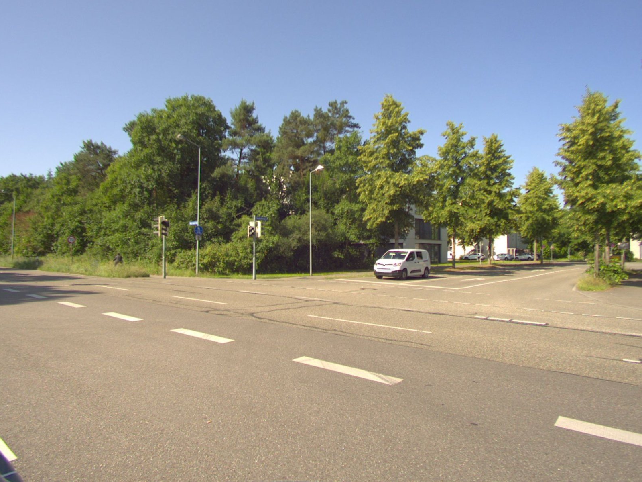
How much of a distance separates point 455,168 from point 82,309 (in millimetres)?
35650

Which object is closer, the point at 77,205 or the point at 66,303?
the point at 66,303

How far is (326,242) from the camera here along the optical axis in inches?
1342

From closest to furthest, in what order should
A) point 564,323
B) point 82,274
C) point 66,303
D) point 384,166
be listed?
1. point 564,323
2. point 66,303
3. point 82,274
4. point 384,166

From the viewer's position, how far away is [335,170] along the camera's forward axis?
112 ft

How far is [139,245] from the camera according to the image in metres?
32.9

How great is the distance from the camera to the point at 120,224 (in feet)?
108

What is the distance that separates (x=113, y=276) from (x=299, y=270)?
13.8 meters

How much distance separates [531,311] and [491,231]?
121 feet

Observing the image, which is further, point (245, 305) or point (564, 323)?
point (245, 305)

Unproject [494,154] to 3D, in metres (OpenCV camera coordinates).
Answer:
(19.72, -9.65, 47.19)

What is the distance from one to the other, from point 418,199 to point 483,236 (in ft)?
78.7

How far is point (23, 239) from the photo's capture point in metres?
48.6

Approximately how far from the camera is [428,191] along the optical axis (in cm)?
2911

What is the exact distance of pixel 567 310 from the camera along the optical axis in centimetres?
1221

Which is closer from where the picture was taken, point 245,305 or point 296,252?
point 245,305

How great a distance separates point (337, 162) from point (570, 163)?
15.6 metres

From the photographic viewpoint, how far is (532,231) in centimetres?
5425

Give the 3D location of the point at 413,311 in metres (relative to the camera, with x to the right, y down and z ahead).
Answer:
(2.44, 1.81, 10.80)

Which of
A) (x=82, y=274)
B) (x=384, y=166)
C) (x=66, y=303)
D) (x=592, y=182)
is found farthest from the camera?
(x=384, y=166)

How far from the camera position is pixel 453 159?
3925cm

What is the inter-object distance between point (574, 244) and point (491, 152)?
1696 inches

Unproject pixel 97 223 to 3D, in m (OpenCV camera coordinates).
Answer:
(-20.31, -1.51, 35.11)
